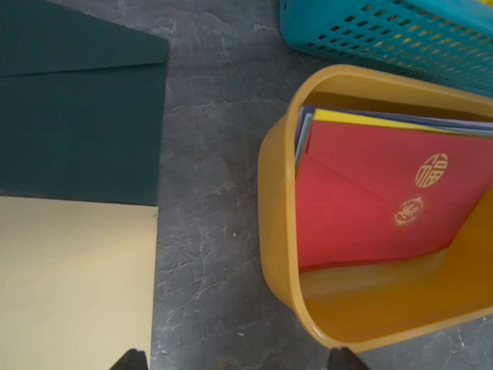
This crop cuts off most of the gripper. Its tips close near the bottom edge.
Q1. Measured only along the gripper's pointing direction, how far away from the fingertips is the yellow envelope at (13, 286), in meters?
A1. Close to 0.052 meters.

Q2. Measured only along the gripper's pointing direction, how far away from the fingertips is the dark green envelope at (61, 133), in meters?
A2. Close to 0.099 meters.

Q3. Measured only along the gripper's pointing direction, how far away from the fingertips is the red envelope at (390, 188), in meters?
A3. Close to 0.115 meters.

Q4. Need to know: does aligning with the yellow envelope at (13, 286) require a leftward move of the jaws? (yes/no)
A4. yes

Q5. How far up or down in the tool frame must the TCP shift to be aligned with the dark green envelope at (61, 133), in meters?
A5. The gripper should go 0.057 meters up.

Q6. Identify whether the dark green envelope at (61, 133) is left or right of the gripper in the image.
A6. Hmm, left.

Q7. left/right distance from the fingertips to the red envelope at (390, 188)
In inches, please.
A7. About 4.5 inches to the right.

